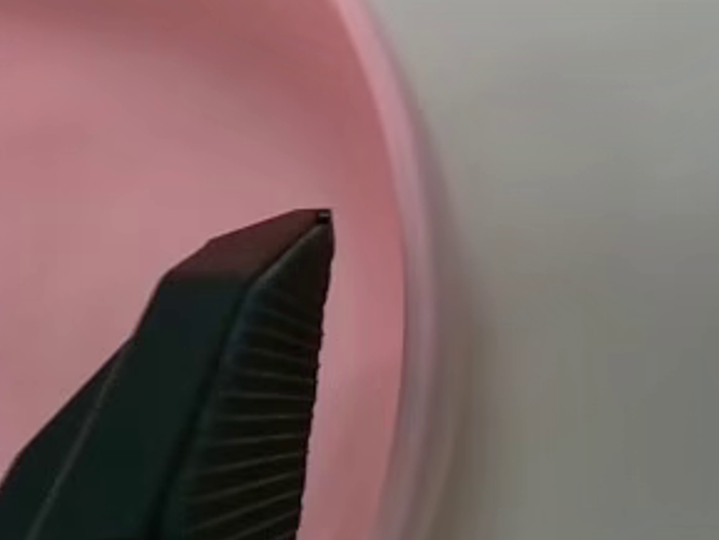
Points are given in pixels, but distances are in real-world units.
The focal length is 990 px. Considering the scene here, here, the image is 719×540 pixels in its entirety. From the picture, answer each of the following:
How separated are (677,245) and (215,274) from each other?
7.8cm

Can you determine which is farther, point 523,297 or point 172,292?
point 523,297

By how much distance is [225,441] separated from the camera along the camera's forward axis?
0.07 metres

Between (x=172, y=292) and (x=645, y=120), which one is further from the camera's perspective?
(x=645, y=120)

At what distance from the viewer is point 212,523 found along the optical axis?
71 mm

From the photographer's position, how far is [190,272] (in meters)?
0.08

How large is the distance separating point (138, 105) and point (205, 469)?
11.4 cm

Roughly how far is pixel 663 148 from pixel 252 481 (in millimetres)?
86

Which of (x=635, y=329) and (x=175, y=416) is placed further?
(x=635, y=329)

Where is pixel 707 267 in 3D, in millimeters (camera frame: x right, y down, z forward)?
(49, 0, 134)

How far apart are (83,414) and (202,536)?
0.038ft

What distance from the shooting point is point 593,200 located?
0.14m

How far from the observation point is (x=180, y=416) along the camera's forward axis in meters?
0.07

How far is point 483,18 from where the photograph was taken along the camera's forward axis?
14.9 cm

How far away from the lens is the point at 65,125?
178 mm

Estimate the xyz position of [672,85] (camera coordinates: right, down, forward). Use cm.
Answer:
(4.6, -2.7, 13.8)

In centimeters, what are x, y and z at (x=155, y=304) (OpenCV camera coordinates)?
(-1.5, 0.2, 7.9)

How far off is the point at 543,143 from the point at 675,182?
20 mm

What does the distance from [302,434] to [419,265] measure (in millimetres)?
54

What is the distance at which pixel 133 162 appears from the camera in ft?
0.57

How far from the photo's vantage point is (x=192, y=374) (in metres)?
0.07
